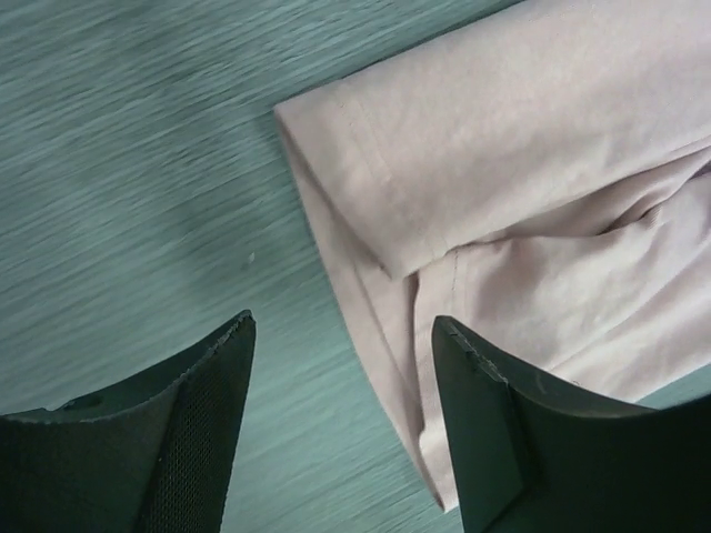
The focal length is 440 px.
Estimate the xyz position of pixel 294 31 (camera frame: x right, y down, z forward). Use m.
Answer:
(-0.022, -0.084, 0.153)

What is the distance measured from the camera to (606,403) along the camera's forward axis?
0.072 meters

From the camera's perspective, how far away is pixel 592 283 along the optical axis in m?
0.184

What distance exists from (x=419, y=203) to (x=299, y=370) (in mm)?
91

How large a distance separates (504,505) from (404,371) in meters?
0.125

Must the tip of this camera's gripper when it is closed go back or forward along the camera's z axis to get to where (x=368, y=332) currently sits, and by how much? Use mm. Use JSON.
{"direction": "forward", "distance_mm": 49}

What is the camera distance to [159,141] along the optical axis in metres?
0.154

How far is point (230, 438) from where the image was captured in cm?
11.8

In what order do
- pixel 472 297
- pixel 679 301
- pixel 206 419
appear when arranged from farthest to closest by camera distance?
pixel 679 301
pixel 472 297
pixel 206 419

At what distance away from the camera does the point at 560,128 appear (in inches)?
6.85

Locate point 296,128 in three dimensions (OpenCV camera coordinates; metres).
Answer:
(-0.021, -0.050, 0.154)

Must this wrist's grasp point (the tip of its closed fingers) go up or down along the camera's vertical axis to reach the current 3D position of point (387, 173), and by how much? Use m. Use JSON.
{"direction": "up", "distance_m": 0.055}

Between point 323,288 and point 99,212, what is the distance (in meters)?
0.090

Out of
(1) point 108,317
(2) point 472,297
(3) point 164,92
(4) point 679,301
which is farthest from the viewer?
(4) point 679,301

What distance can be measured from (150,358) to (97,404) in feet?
0.370

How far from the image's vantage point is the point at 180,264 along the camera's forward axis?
0.557 feet

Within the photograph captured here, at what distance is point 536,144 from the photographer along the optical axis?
17.5 cm

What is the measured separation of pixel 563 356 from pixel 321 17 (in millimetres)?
171

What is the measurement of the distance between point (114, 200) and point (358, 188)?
0.089 metres

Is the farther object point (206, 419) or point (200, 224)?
point (200, 224)

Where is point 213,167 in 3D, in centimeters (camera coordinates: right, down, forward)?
(-5.3, -3.8, 16.1)

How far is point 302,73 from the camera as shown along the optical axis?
15.8 centimetres

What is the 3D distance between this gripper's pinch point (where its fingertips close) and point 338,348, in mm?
52

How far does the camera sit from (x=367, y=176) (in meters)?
0.167

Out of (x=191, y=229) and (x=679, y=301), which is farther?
(x=679, y=301)

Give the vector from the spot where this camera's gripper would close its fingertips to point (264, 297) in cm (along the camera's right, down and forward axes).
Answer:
(-3.5, -0.7, 3.3)

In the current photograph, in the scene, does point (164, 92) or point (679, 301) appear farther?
point (679, 301)
